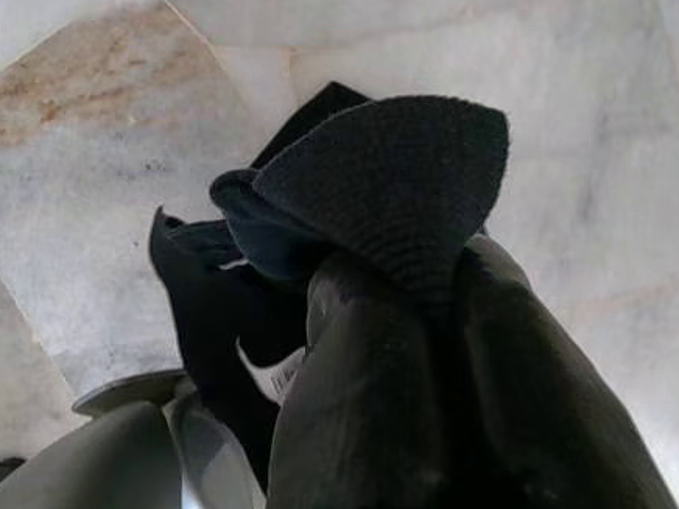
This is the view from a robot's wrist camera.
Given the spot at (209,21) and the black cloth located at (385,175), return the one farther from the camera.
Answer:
the spot at (209,21)
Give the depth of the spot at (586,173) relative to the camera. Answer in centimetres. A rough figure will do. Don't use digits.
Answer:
sixty-five centimetres
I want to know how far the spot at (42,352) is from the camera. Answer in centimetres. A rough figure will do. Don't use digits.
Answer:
sixty-four centimetres
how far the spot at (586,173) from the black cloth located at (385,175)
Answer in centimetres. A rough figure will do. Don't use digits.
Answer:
sixty-four centimetres
